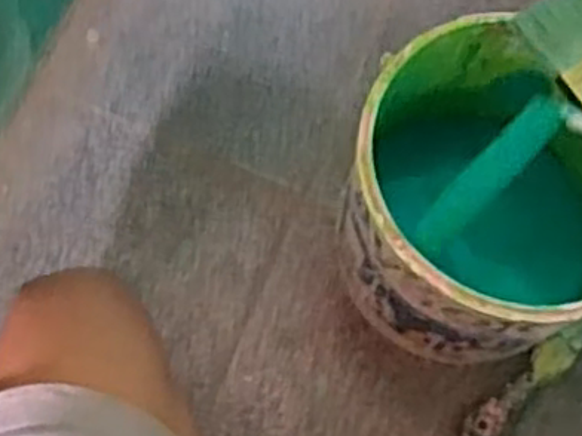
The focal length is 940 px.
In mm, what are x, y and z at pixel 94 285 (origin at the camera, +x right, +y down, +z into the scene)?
(-120, 41, 569)

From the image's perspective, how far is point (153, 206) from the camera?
2.343ft

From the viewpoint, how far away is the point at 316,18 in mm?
771

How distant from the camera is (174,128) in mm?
734

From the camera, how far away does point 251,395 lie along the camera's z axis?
677 millimetres

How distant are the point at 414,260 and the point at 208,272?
223 millimetres

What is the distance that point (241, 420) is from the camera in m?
0.670

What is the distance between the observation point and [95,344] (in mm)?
540

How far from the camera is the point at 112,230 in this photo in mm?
707

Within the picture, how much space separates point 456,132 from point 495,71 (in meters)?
0.051

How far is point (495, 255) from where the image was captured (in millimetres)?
673

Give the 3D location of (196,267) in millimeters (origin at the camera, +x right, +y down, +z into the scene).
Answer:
(-71, 36, 704)

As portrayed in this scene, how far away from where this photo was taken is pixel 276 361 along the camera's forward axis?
687mm

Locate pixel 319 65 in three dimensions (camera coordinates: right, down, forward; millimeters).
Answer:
(23, -124, 759)

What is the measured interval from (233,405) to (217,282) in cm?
8.9
